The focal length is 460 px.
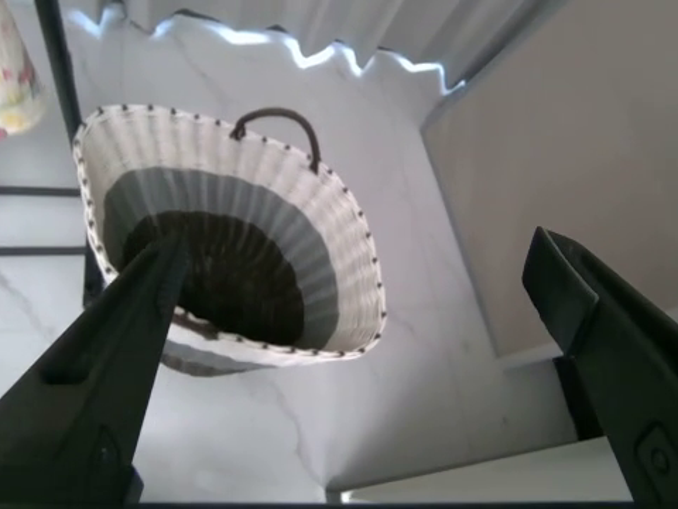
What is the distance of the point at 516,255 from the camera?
1231 millimetres

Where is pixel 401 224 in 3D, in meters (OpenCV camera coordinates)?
(0.180, -0.089, 1.341)

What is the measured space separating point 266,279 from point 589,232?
744 mm

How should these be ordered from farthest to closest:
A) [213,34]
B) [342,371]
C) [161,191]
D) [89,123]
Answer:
[213,34]
[342,371]
[161,191]
[89,123]

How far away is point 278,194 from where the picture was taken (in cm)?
84.2

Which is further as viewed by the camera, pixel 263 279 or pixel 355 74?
pixel 355 74

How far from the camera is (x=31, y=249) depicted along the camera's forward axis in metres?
0.939

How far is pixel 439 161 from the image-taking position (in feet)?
4.783

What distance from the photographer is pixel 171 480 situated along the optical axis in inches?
34.72

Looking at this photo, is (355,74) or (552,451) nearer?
(552,451)

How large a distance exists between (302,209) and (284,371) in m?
0.411

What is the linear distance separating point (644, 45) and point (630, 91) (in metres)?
0.090

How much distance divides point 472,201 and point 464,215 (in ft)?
0.169

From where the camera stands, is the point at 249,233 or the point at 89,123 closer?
the point at 89,123

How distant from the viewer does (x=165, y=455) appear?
893mm

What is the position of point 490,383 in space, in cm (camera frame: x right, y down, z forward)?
(41.3, 35.3, 125.9)

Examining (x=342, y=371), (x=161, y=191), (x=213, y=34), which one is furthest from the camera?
(x=213, y=34)

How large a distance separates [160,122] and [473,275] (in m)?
0.972

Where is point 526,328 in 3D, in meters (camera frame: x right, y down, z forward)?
(0.490, 0.195, 1.214)

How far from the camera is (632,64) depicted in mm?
976

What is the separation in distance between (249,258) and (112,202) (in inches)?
12.24

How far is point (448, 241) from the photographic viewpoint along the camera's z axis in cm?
138.5

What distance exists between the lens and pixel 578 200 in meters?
1.083
